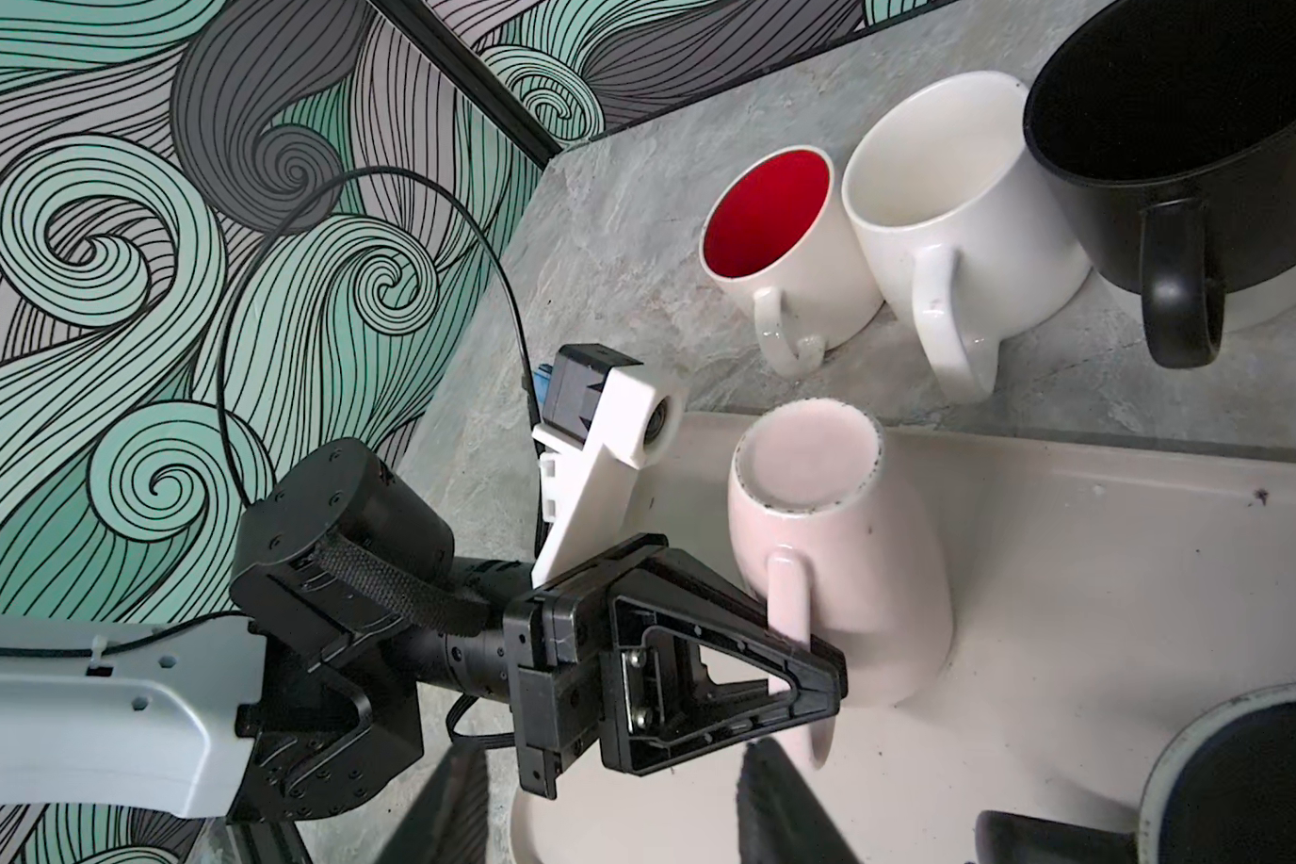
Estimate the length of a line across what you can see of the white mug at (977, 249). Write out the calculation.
Actual size ≈ 11.4 cm
Endpoints: (914, 95), (1012, 334)
Size in pixels = √((1012 − 914)² + (334 − 95)²) = 258 px
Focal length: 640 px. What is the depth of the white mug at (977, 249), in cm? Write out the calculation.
Depth = focal length × actual size / size in pixels = 640 × 11.4 / 258 = 28.3 cm
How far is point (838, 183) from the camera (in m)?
0.322
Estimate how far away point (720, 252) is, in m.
0.378
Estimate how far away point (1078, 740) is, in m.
0.225
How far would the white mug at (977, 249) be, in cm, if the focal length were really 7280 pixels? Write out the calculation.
Depth = focal length × actual size / size in pixels = 7280 × 11.4 / 258 = 321.7 cm
